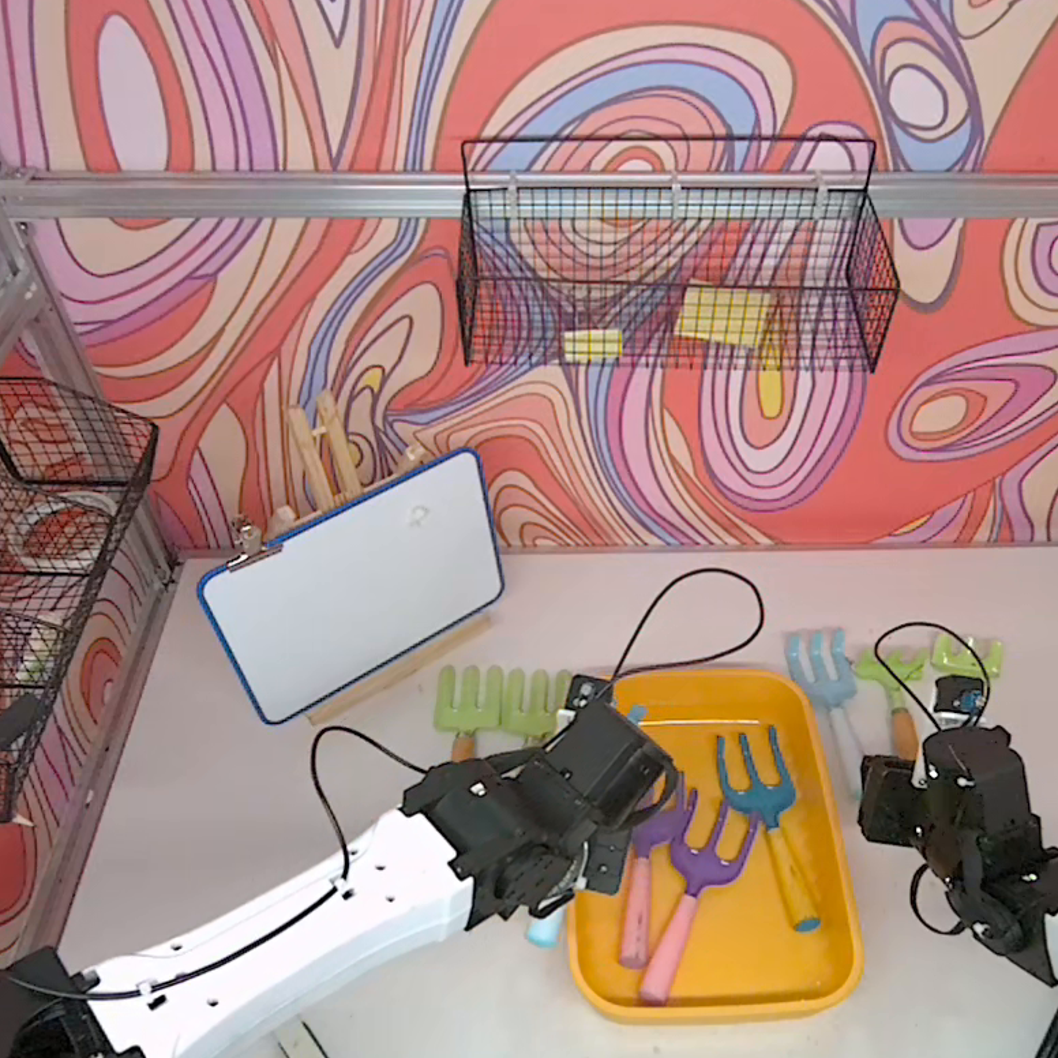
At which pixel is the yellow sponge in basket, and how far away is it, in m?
(736, 316), 0.914 m
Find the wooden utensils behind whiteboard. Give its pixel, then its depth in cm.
(316, 464), 90.7 cm
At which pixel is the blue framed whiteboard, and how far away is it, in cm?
(382, 556), 92.8 cm
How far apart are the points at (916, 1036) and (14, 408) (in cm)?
101.0
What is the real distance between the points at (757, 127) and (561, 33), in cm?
19.0
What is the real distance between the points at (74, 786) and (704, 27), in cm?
95.9
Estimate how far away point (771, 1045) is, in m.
0.852
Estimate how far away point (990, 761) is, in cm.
67.3
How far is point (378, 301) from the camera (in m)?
1.022
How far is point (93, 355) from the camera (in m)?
1.046
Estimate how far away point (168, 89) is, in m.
0.860
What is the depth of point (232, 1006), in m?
0.443
